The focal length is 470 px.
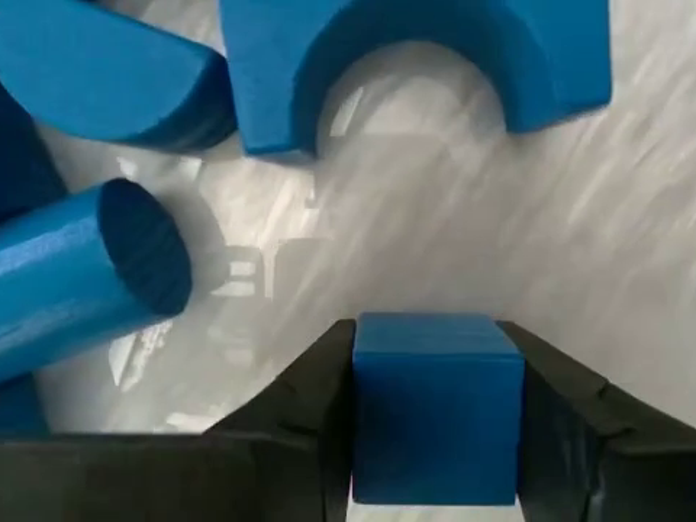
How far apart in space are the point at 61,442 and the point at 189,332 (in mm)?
76

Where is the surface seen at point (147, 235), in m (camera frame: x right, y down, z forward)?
(-0.039, -0.005, 0.094)

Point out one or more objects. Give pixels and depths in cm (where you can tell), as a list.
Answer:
- blue arch (411,19)
- blue cube (437,413): 8.1 cm
- blue cylinder (31,303): 8.1 cm

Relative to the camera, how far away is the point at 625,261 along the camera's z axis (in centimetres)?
10.3

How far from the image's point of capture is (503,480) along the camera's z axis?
3.24 inches

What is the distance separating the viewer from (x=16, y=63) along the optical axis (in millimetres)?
73

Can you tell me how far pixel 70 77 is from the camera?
7.3cm

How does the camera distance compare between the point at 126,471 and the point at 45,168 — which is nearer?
the point at 126,471

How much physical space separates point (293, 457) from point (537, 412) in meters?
0.043

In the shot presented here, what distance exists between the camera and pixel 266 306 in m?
0.109

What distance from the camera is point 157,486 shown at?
0.036 m

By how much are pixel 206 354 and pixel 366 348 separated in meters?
0.048

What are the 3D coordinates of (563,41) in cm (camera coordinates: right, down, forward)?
(3.3, -3.4, 7.1)

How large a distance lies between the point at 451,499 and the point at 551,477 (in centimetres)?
2.0

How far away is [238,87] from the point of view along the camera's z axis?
2.86 inches

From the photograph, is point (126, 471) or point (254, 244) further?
point (254, 244)

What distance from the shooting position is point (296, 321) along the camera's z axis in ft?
0.359
